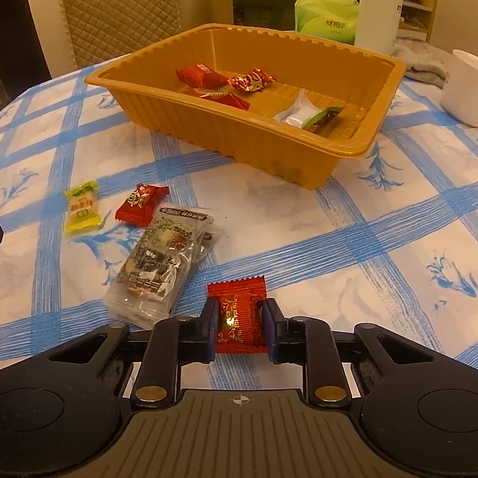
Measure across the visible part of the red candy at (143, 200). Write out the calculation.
Actual span ≈ 3.2 cm
Edges: (129, 223), (153, 185)
Apparent span = sqrt((153 - 129)^2 + (223 - 185)^2) = 45 px
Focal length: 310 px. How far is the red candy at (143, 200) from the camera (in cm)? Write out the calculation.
Distance = focal length * actual span / apparent span = 310 * 3.2 / 45 = 22.0 cm
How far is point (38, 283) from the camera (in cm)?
18.9
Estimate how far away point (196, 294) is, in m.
0.183
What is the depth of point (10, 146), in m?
0.316
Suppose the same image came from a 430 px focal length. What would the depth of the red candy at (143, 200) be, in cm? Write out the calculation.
Distance = focal length * actual span / apparent span = 430 * 3.2 / 45 = 30.6 cm
